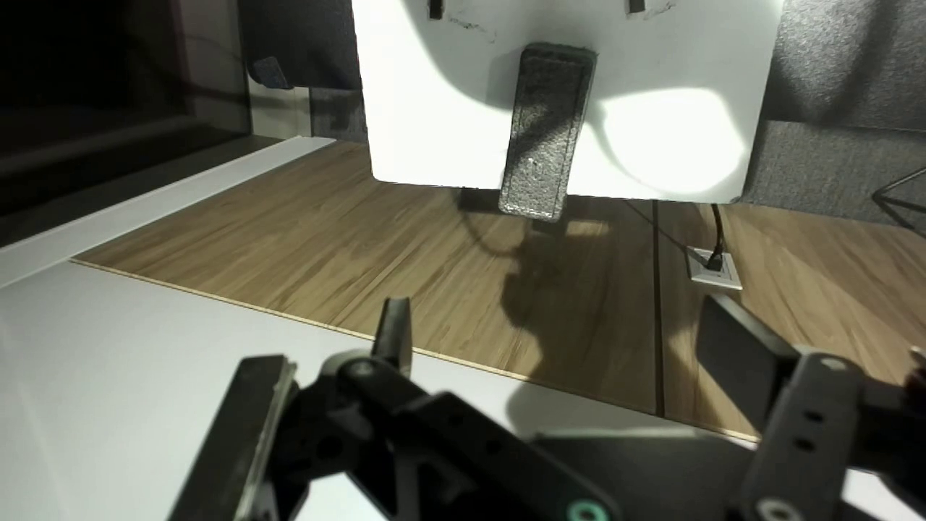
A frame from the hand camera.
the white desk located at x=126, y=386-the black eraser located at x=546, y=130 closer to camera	black eraser
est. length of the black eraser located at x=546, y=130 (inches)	5
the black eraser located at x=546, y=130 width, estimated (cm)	5
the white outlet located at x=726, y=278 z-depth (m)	0.92
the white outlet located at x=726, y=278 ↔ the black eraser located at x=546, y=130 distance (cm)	68
